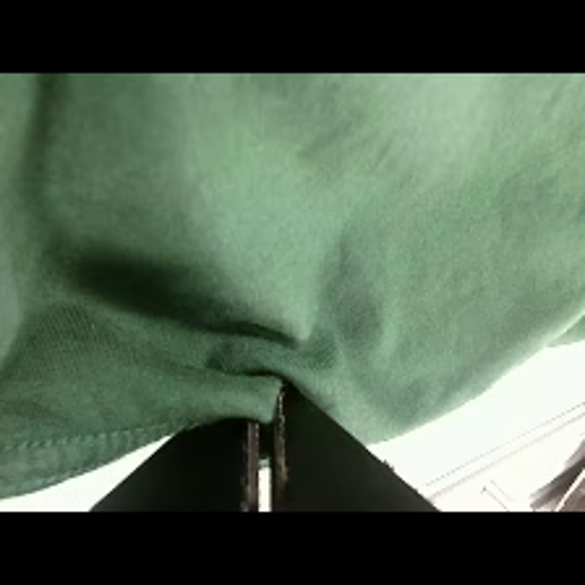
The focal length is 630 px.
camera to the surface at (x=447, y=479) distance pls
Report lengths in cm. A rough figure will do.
34 cm
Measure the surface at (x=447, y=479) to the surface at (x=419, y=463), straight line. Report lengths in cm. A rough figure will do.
4 cm
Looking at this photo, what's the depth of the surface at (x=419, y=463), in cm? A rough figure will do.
30 cm
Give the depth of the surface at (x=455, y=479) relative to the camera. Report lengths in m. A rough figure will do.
0.35 m
